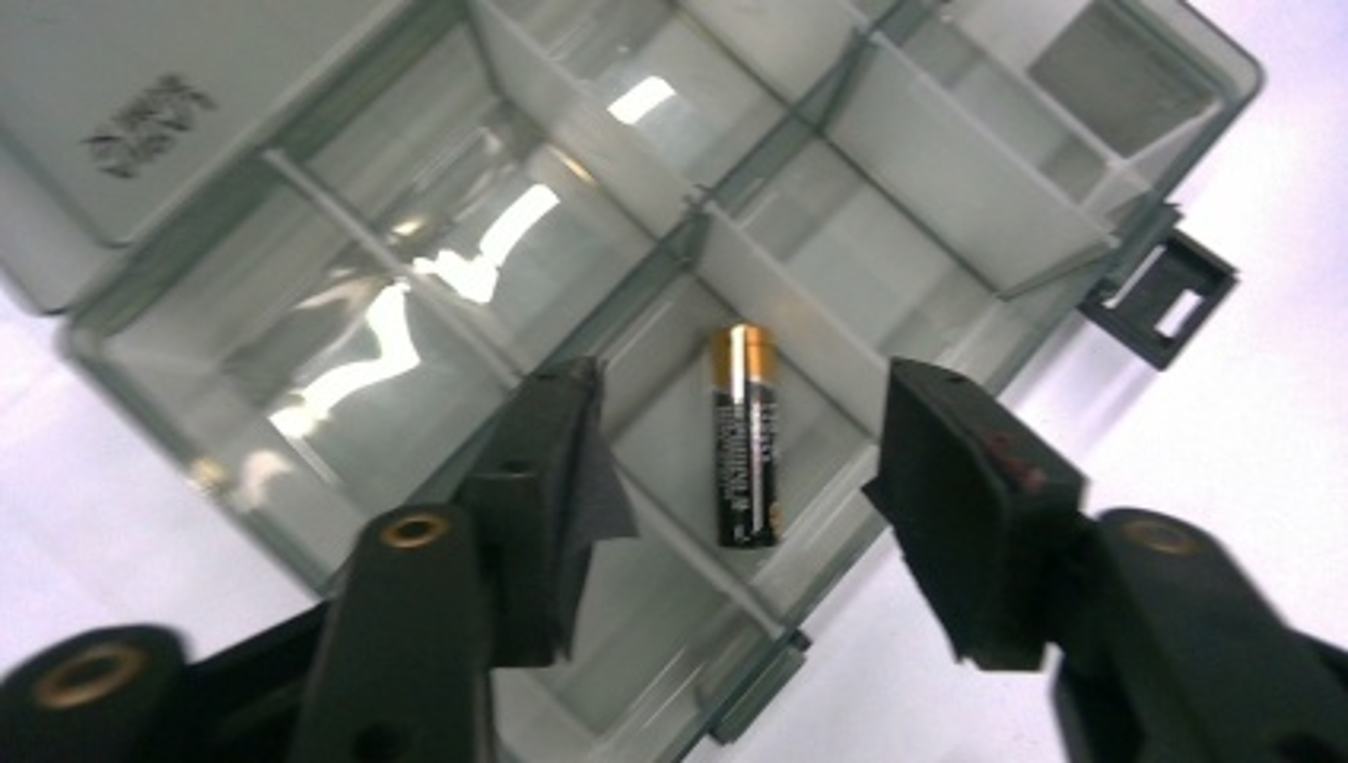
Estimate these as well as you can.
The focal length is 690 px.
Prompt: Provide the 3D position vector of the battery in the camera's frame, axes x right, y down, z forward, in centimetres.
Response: (1.5, -0.9, 15.2)

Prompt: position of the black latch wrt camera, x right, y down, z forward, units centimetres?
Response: (10.3, -1.6, 14.6)

